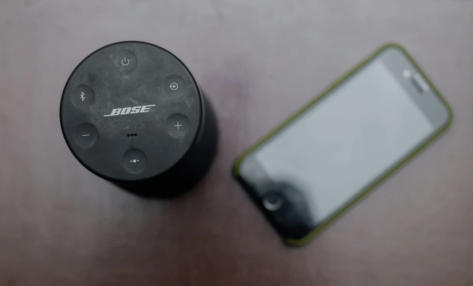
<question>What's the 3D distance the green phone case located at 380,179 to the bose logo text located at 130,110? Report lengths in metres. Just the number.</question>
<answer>0.165</answer>
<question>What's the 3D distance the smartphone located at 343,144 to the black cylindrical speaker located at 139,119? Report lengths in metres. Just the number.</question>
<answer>0.141</answer>
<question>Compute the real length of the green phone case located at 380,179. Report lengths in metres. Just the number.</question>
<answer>0.135</answer>
